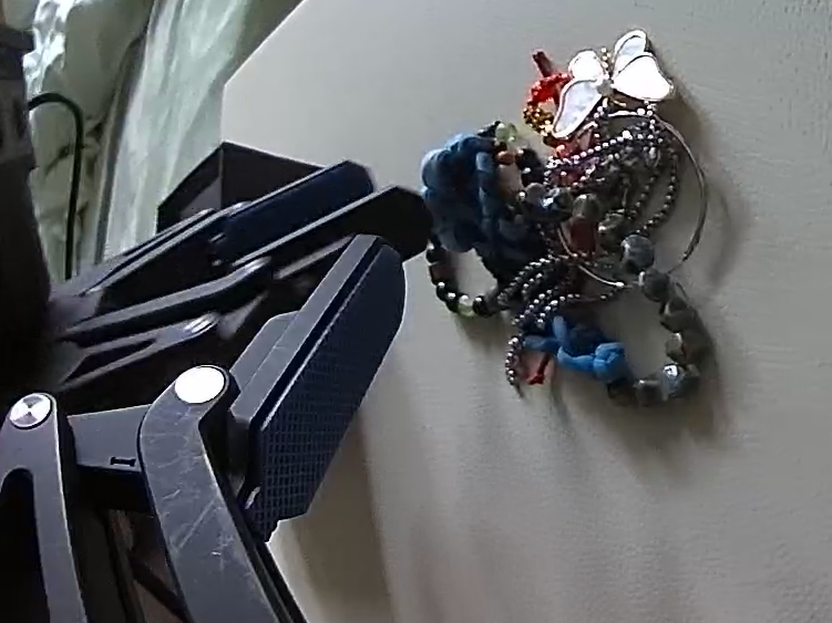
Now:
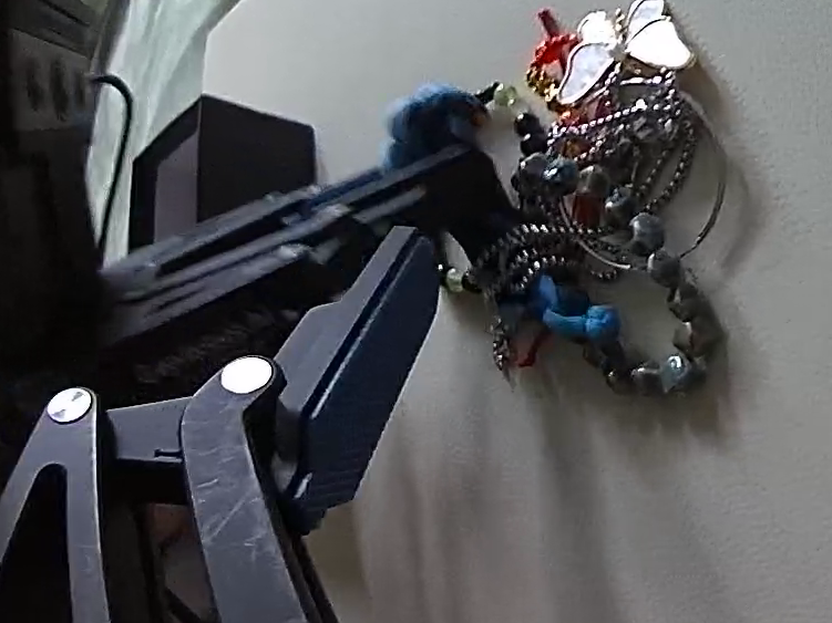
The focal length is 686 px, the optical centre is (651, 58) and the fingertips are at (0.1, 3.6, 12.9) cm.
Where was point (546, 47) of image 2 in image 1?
[541, 85]
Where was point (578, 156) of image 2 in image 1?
[572, 185]
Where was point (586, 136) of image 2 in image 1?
[578, 166]
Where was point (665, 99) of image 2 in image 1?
[648, 128]
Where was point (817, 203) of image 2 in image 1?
[794, 218]
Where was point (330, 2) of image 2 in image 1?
[341, 52]
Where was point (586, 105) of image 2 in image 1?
[578, 138]
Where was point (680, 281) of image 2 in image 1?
[670, 295]
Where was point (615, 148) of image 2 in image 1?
[606, 176]
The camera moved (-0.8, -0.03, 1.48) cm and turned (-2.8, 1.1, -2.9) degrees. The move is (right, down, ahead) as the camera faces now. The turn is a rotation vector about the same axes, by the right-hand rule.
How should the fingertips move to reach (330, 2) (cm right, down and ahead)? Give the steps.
Same point in image 1: (341, 52)
Lens distortion: too large to triangulate
Depth by eye ≈ 30.3 cm
Right of the camera ≈ -15.4 cm
Down from the camera ≈ -2.7 cm
Offset = (right, down, depth) − fingertips = (-15.4, -2.7, 30.3) − (0.1, 3.6, 12.9) = (-15.5, -6.3, 17.4) cm
Between the fingers? no
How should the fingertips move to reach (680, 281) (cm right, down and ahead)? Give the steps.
Same point in image 1: (670, 295)
Lens distortion: small
Without the rotation = (670, 295) rotated by (2.8, -1.1, 2.9) degrees = (646, 258)
Shift in x = 646 − 680 = -34 px
Pixels from centre = 646 − 651 = -5 px
Depth = (focal length × move right − pixels from centre × move ahead) / shift = (686 × (-0.8) − (-5) × 1.48) / (-34) = (-548.8 − (-7.4)) / (-34) = -541.4 / (-34) = 15.9 cm
Right of the camera ≈ 0.7 cm
Down from the camera ≈ 5.4 cm
Offset = (right, down, depth) − fingertips = (0.7, 5.4, 15.9) − (0.1, 3.6, 12.9) = (0.6, 1.8, 3.0) cm
Between the fingers? no
